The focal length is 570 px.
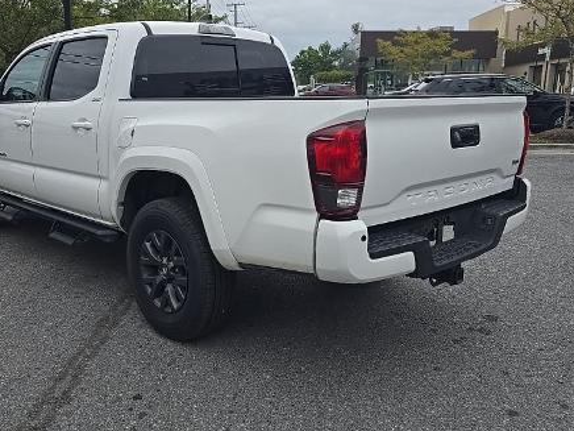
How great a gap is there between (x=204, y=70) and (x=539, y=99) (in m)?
14.3

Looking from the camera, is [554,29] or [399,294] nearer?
[399,294]

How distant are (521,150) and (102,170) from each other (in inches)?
109

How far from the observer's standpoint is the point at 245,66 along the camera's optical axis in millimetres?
4417

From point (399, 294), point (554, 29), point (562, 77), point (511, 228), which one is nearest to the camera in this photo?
point (511, 228)

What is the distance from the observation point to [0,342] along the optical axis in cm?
341

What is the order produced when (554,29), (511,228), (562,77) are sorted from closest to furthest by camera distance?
(511,228) → (554,29) → (562,77)

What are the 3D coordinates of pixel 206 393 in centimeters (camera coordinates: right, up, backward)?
(-42, -91, -296)

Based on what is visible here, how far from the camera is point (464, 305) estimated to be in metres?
4.24

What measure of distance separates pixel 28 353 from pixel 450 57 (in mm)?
42631

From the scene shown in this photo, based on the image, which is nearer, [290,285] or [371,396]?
[371,396]

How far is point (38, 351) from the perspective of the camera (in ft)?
10.9

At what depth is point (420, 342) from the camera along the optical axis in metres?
3.62

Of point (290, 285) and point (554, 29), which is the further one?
point (554, 29)

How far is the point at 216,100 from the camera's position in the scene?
10.0ft

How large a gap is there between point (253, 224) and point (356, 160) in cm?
63

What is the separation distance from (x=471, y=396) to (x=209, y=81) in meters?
2.67

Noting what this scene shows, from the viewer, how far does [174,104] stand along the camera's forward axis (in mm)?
3295

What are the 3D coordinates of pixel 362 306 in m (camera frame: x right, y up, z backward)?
(0.52, -0.63, -4.11)

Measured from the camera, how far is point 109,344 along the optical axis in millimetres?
3439

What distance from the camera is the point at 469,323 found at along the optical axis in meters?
3.93

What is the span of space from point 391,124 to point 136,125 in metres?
1.60

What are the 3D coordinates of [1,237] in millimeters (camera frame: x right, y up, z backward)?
(-2892, -229, -5618)
